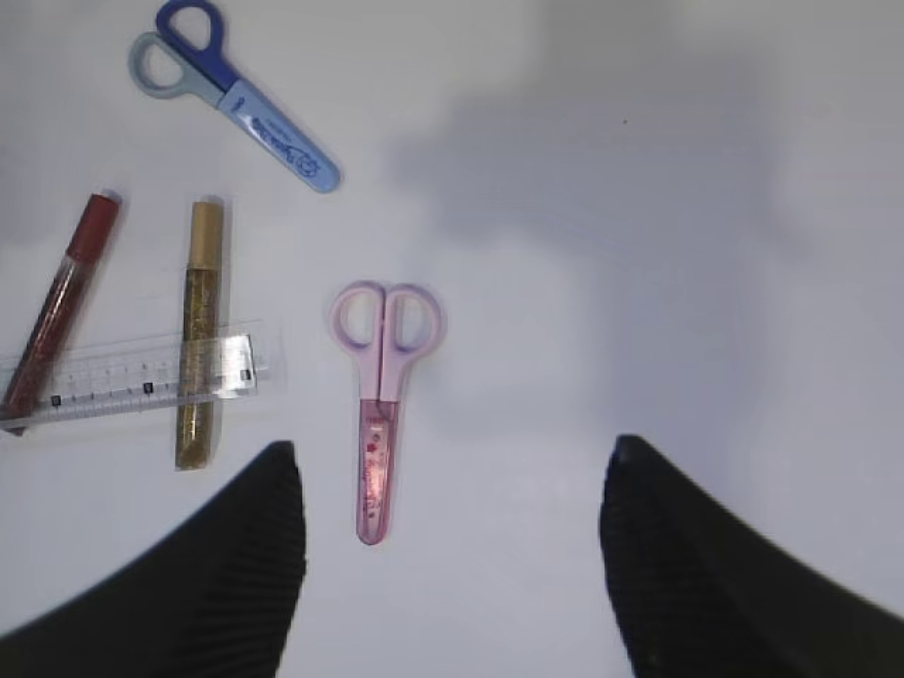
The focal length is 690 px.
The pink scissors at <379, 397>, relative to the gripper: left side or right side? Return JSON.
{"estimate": "left"}

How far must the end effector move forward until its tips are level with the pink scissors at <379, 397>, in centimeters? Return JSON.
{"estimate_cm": 18.4}

